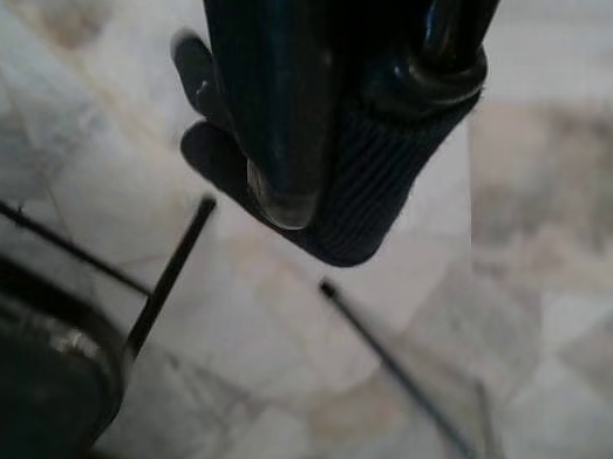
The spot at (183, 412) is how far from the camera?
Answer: Approx. 84.9 cm
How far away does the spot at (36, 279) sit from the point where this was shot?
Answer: Approx. 33.9 cm
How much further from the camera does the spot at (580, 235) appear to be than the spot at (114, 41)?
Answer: Approx. 20.6 cm
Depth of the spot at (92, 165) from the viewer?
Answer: Approx. 66.7 cm
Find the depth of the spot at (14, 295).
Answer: Approx. 31.5 cm
